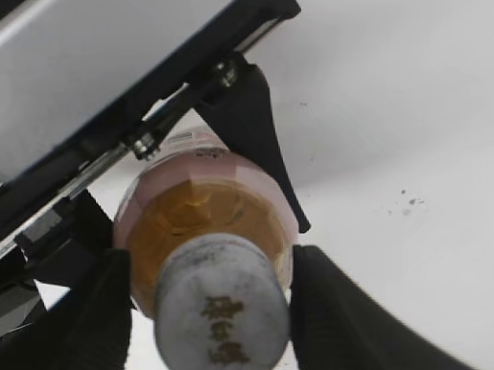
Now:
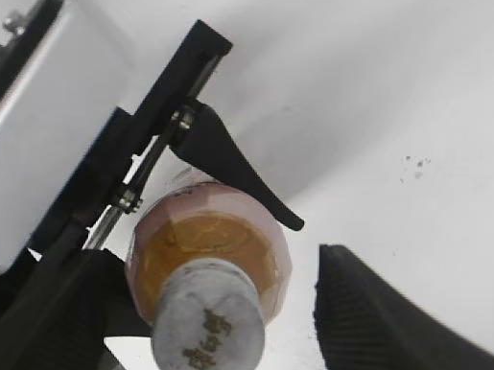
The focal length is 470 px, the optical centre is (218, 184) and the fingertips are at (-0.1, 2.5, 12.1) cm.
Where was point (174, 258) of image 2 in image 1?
[184, 223]
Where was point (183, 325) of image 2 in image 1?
[201, 307]
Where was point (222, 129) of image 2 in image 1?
[264, 100]
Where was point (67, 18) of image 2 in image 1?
out of view
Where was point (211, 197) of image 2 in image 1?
[239, 169]
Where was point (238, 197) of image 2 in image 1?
[264, 177]
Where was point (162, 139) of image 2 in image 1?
[197, 89]
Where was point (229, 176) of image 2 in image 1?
[254, 152]
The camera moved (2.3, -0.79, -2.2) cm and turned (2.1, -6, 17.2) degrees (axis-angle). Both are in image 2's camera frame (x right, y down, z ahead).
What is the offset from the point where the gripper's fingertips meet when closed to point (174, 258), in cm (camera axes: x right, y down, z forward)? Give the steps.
In image 1: (184, 223)
Lens distortion: small
Corrected for the turn = (184, 223) rotated by (-2.1, 6, -17.2) degrees = (248, 241)
Disparity in x = 248 - 174 = 74 px
Pixels from centre = 248 - 218 = 30 px
Depth = (focal length * move right - pixels from centre * move ahead) / disparity = (470 * 2.3 - 30 * (-2.2)) / 74 = (1081 - (-66)) / 74 = 1147 / 74 = 15.5 cm
Right of the camera = (x - centre x) * depth / focal length = (174 - 218) * 15.5 / 470 = -1.5 cm
Down from the camera = (y - centre y) * depth / focal length = (258 - 184) * 15.5 / 470 = 2.4 cm
Offset = (right, down, depth) - fingertips = (-1.5, 2.4, 15.5) - (-0.1, 2.5, 12.1) = (-1.4, -0.1, 3.4) cm
Between the fingers? no
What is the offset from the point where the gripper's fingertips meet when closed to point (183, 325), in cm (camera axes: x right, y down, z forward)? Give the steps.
In image 1: (201, 307)
Lens distortion: small
Corrected for the turn = (201, 307) rotated by (-2.1, 6, -17.2) degrees = (290, 318)
Disparity in x = 290 - 183 = 107 px
Pixels from centre = 290 - 218 = 72 px
Depth = (focal length * move right - pixels from centre * move ahead) / disparity = (470 * 2.3 - 72 * (-2.2)) / 107 = (1081 - (-158.4)) / 107 = 1239.4 / 107 = 11.6 cm
Right of the camera = (x - centre x) * depth / focal length = (183 - 218) * 11.6 / 470 = -0.9 cm
Down from the camera = (y - centre y) * depth / focal length = (325 - 184) * 11.6 / 470 = 3.5 cm
Offset = (right, down, depth) - fingertips = (-0.9, 3.5, 11.6) - (-0.1, 2.5, 12.1) = (-0.8, 1.0, -0.5) cm
Between the fingers? yes
